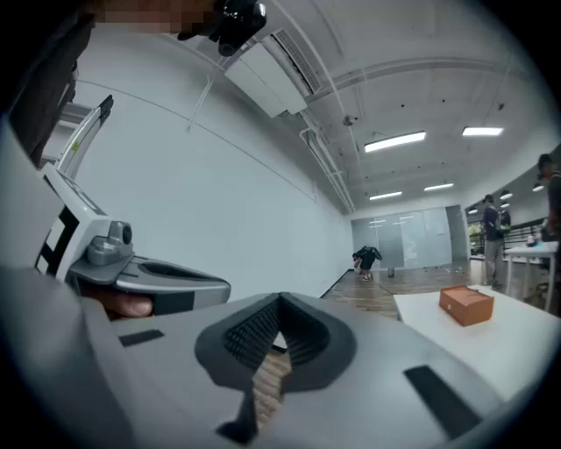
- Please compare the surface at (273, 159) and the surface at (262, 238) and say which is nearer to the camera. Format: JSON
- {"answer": "surface at (262, 238)"}
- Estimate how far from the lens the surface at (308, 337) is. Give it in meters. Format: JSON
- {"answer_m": 0.07}
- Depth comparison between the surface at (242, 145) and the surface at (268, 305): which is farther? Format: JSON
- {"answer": "surface at (242, 145)"}
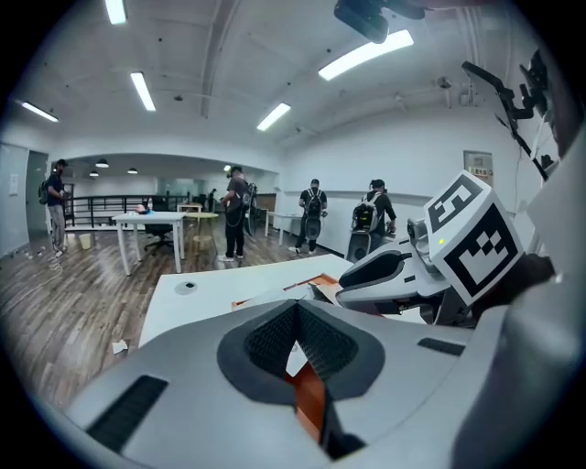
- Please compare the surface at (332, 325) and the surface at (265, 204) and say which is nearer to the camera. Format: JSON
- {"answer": "surface at (332, 325)"}
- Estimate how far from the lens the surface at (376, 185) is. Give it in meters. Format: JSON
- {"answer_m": 1.76}
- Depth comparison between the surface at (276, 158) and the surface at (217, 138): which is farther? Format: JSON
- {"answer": "surface at (276, 158)"}
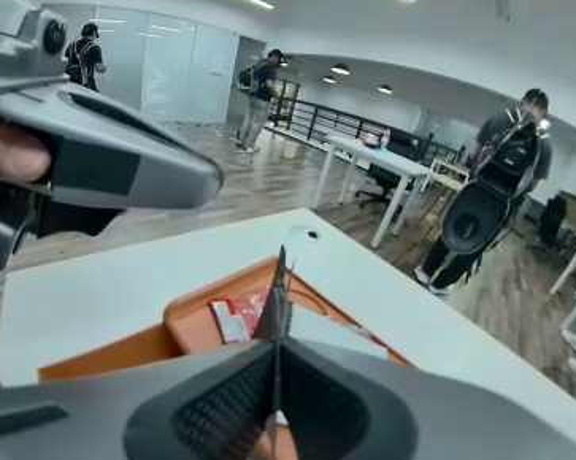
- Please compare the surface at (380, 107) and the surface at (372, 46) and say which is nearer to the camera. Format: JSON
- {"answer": "surface at (372, 46)"}
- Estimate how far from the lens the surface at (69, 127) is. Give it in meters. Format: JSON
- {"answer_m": 0.06}
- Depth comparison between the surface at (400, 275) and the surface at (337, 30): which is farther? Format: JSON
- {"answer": "surface at (337, 30)"}
